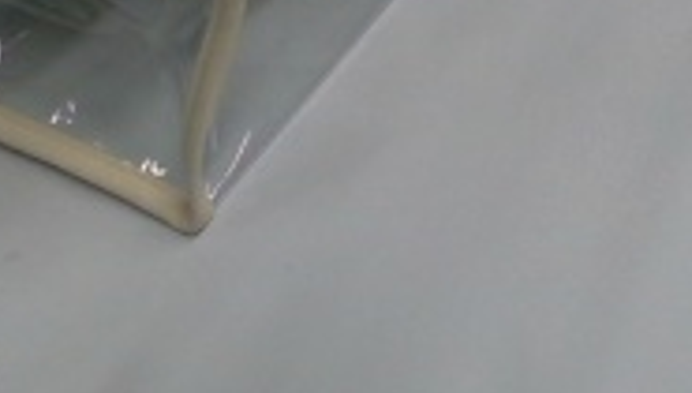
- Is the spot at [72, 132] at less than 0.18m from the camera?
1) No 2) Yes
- 1
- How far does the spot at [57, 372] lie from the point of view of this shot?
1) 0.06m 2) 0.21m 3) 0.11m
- 2
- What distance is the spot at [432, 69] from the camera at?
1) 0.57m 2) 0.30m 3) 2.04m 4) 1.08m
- 2
